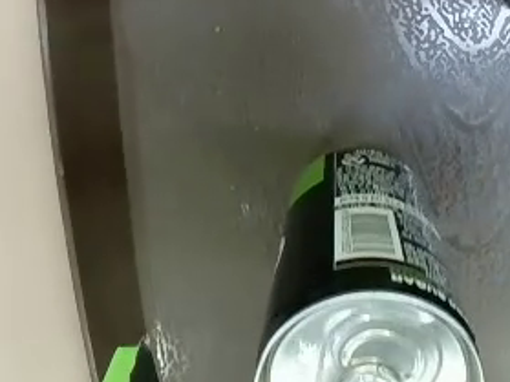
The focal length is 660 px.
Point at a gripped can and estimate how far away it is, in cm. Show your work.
Position in the image: (368, 381)
Endpoints: (271, 297), (472, 336)
Size in pixels = √((472 - 271)² + (336 - 297)²) = 205 px
Physical size ≈ 4.7 cm
Distance = focal length · physical size / size in pixels = 660 · 4.7 / 205 = 15.1 cm
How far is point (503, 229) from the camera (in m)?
0.255
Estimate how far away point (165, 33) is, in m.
0.235
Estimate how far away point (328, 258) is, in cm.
15.3
